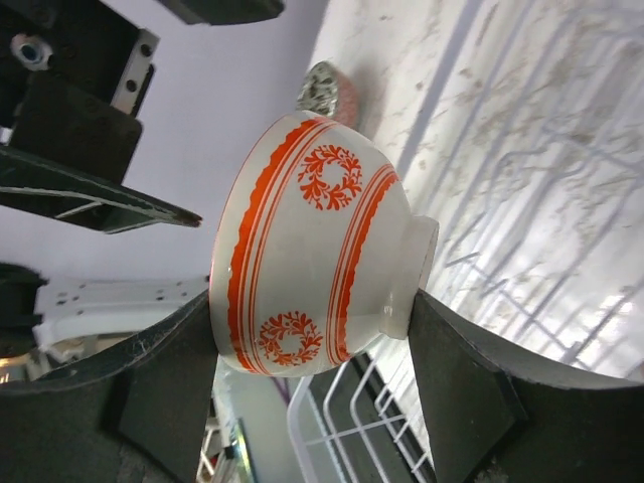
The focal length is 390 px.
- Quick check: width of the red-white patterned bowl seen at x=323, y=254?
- 6.9 centimeters.
